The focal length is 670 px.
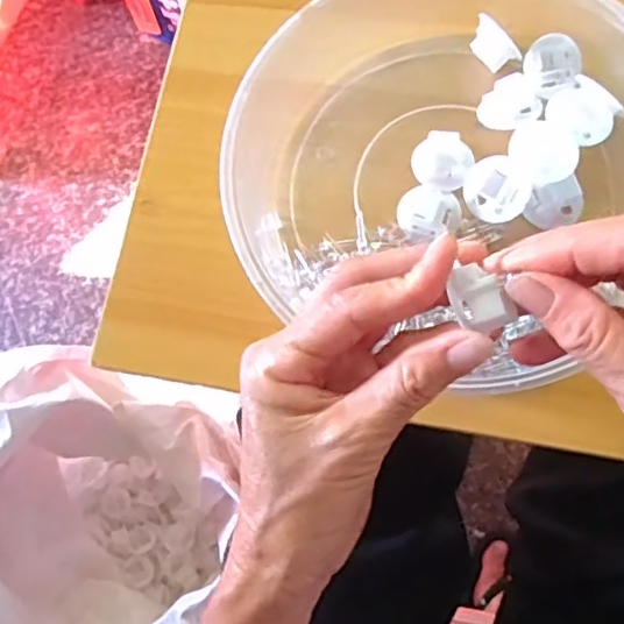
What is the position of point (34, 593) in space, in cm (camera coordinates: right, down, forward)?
(-25.7, 26.0, 61.8)

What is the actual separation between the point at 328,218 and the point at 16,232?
2.368 feet

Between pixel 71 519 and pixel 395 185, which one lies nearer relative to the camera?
pixel 395 185

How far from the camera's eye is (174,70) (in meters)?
0.393

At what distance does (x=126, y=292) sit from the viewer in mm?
363

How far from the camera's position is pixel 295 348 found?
239 mm

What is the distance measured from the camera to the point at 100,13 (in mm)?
1022

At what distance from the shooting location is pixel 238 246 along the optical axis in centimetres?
32.4

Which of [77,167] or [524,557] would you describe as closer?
[524,557]

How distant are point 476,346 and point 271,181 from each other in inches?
7.17

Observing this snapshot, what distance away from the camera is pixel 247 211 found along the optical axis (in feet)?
1.195

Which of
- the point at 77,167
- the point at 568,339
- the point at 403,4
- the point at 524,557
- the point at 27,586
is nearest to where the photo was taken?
the point at 568,339

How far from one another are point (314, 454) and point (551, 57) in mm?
266

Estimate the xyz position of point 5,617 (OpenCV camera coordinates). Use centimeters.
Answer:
(-27.1, 27.0, 59.0)

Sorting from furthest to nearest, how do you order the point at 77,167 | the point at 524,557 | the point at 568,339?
1. the point at 77,167
2. the point at 524,557
3. the point at 568,339

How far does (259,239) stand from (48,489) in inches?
17.24

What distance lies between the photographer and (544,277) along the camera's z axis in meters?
0.220

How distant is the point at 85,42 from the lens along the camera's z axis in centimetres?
101.1

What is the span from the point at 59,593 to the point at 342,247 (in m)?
0.486

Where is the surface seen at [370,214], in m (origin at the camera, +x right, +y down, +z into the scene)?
(0.032, -0.052, 0.359)

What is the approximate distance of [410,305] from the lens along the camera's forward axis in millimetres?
230

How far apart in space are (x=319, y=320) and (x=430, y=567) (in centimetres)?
28.1

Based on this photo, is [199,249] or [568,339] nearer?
[568,339]
